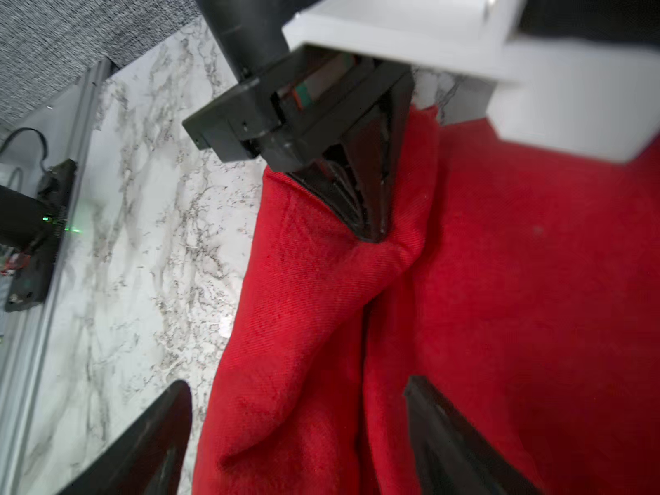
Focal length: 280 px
Input: Let me know the depth of point (178,128). Measure in centimetres. Roughly is fine.
Output: 32
Input: What distance is the pants at (511,299) from the camera at? Measure in centimetres. Roughly is fine.
Output: 15
Input: Next: depth of point (141,41) minus depth of point (503,265). Measure in centimetres. Roughly is fine.
Output: 29
Input: Compute the norm of the vector from point (415,210) to point (503,265). Measure in centimetres. Roughly is fine.
Output: 5
Input: Depth to point (452,274), please. Measure in centimetres. Roughly is fine.
Output: 16
Input: Is point (415,210) more than 30cm from where the picture was taken?
Output: no
Input: How far away from the viewer does point (61,305) sit? Measure in centimetres. Roughly is fine.
Output: 28
Input: Guess how far point (61,352) is from the lens. Measure in centimetres. Roughly is fine.
Output: 25
